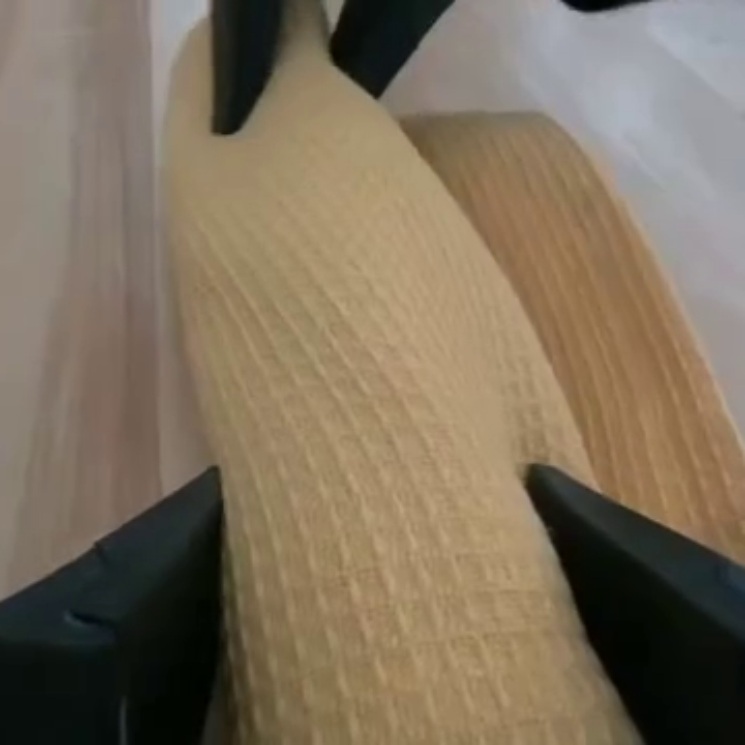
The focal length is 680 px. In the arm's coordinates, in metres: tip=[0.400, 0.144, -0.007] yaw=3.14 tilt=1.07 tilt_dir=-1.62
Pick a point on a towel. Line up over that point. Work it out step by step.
Towel: pixel (363, 373)
Where the gripper would land: (388, 491)
Offset right in the picture ≈ -0.007 m
Offset up in the picture ≈ 0.005 m
Picture right, in the arm's axes = (cos(yaw), sin(yaw)) = (cos(3.14), sin(3.14)) = (-1.000, 0.002)
Picture up, in the arm's axes = (-sin(yaw), cos(yaw)) = (-0.002, -1.000)
Move = offset right × picture right + offset up × picture up = -0.007 × (-1.000, 0.002) + 0.005 × (-0.002, -1.000) = (0.007, -0.005) m
Target = tip + move = (0.400, 0.144) + (0.007, -0.005) = (0.407, 0.139) m
Distance to move = √(0.007² + (-0.005)²) = 0.009 m
Already lined up (within 0.02 m)? 0.009 < 0.02, so yes
